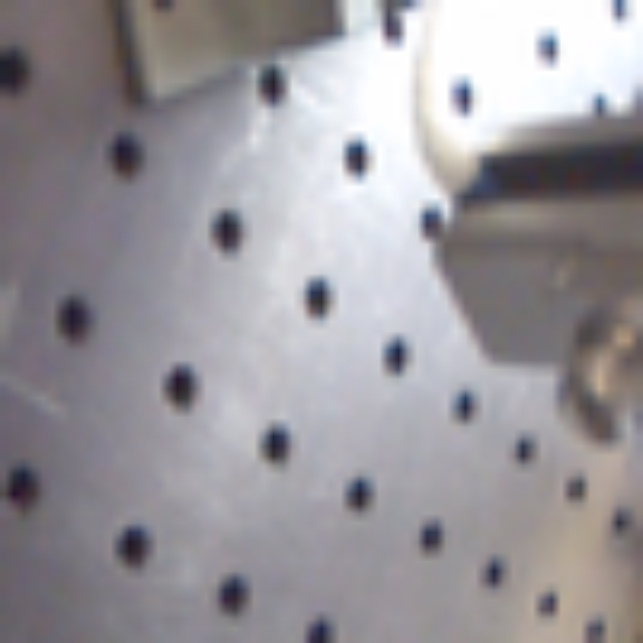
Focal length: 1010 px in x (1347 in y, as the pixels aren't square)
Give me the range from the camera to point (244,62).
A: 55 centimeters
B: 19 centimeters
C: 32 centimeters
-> B
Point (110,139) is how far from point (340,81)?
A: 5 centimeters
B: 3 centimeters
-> A
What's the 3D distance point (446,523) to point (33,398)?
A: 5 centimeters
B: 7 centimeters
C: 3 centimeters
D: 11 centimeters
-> D
